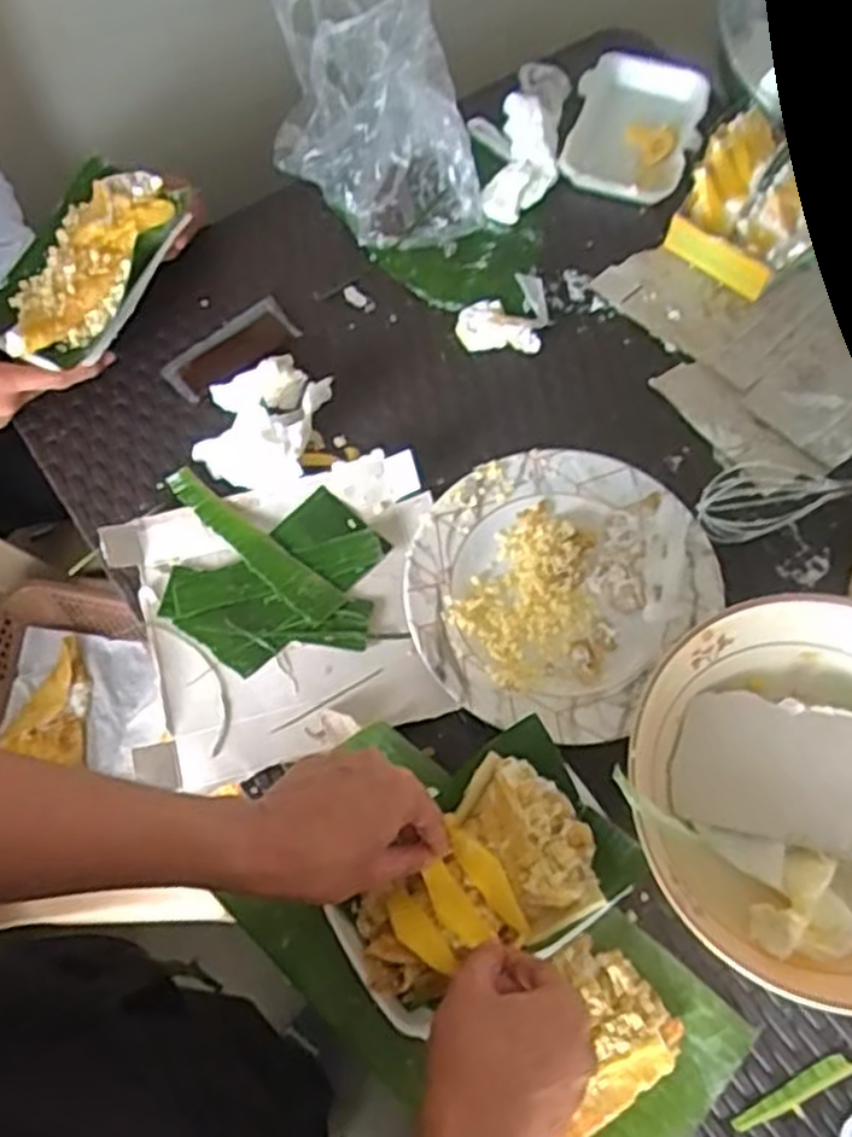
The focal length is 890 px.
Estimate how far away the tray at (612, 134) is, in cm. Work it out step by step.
Edge pixels: (652, 59), (616, 198)
True span ≈ 13.5 cm
Apparent span = √((652 − 616)² + (198 − 59)²) = 144 px
Depth = focal length × true span / apparent span = 890 × 13.5 / 144 = 83.4 cm
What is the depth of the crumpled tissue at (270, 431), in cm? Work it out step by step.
Edge pixels: (288, 354), (237, 489)
True span ≈ 11.5 cm
Apparent span = √((288 − 237)² + (489 − 354)²) = 144 px
Depth = focal length × true span / apparent span = 890 × 11.5 / 144 = 71.1 cm
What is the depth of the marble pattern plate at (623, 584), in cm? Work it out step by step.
Edge pixels: (402, 597), (726, 597)
True span ≈ 23.7 cm
Apparent span = 726 − 402 = 324 px
Depth = focal length × true span / apparent span = 890 × 23.7 / 324 = 65.1 cm
